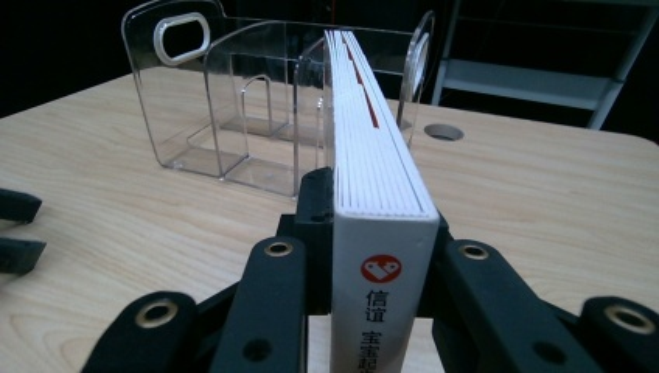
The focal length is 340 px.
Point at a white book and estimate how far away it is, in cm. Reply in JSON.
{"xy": [386, 212], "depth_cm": 6.7}
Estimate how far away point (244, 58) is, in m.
0.315
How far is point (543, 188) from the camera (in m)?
0.332
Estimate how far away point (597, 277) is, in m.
0.242
